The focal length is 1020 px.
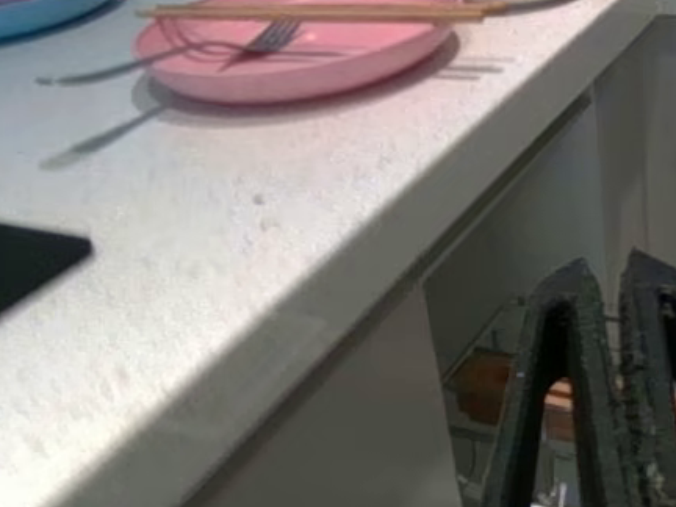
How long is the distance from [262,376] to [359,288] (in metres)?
0.072

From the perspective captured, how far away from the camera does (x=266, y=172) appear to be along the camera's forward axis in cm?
51.9

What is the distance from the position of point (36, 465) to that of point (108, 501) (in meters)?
0.025

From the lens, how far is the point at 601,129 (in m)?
0.755

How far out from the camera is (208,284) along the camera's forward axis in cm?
43.7

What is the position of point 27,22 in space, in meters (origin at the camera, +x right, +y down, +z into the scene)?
(-0.219, -0.165, 0.805)

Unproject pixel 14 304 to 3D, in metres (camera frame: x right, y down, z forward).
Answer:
(-0.128, 0.022, 0.442)

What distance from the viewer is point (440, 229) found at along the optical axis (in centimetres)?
51.7

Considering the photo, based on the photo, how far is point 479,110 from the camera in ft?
1.787

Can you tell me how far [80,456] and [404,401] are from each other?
247 mm

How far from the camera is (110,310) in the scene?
42.9 centimetres

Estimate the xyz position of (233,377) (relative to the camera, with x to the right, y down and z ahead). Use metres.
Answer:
(-0.038, 0.048, 0.398)

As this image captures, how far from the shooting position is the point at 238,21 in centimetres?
66.5

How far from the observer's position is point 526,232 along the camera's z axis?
32.87 inches

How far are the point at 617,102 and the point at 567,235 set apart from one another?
0.120 metres

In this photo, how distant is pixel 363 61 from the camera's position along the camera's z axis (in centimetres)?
57.0
